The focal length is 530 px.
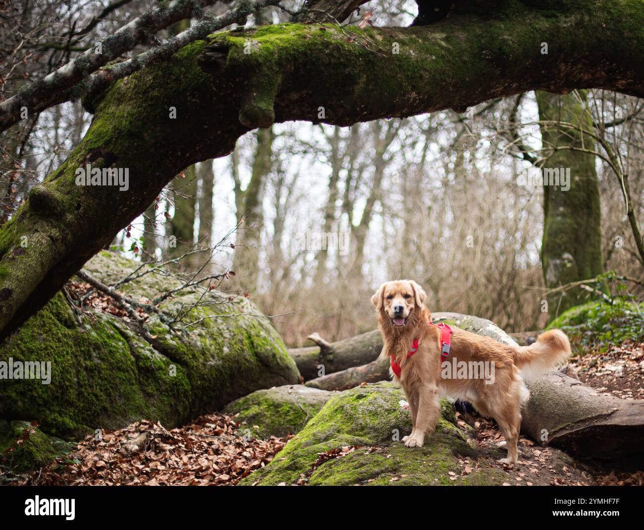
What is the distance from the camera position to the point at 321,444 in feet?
18.1

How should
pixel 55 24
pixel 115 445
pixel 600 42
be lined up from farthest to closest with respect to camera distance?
pixel 55 24 > pixel 115 445 > pixel 600 42

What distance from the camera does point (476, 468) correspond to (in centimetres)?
494

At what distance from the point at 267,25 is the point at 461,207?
1057cm

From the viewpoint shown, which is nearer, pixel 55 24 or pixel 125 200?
pixel 125 200

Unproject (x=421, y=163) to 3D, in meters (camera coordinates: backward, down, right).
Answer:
(-17.78, -3.39, 3.32)

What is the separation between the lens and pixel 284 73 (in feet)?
14.3

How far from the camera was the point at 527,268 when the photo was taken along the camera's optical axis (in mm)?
13812

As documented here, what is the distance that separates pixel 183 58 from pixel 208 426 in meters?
5.05

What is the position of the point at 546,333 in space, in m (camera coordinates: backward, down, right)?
(-5.79, 0.74, 2.44)

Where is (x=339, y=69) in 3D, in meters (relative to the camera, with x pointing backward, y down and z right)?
(-4.54, -1.66, 0.15)

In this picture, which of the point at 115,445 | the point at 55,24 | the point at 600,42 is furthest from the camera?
the point at 55,24

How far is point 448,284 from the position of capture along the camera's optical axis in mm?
14039

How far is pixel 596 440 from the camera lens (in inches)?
227

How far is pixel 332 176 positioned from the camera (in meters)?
21.5

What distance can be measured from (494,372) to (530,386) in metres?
1.47

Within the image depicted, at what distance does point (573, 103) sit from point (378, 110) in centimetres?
943

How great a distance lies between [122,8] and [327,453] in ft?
40.4

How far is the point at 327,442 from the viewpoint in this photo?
555 centimetres

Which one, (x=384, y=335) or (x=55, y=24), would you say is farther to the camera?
(x=55, y=24)

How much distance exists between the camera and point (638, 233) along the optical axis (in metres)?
8.83

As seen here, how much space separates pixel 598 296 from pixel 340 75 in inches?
340
